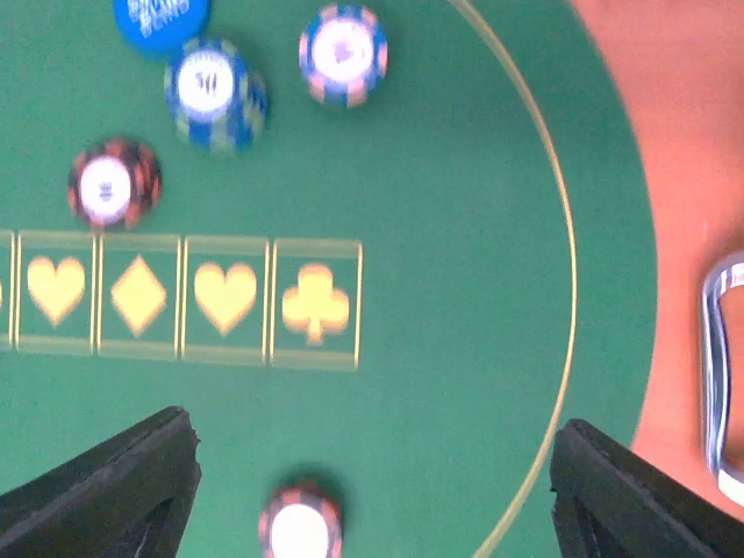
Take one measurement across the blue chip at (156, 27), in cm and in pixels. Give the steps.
Physical size: about 4.1 cm
Endpoints: (117, 27), (202, 27)
Size in the image = 202 - 117 = 85 px
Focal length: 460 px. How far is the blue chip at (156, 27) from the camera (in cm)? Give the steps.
Distance from the camera = focal length * physical size / size in the image = 460 * 4.1 / 85 = 22.2 cm
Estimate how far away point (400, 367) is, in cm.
21.5
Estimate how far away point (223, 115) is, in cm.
20.2
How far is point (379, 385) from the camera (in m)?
0.216
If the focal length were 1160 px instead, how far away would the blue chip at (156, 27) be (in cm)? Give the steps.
Distance from the camera = focal length * physical size / size in the image = 1160 * 4.1 / 85 = 56.0 cm
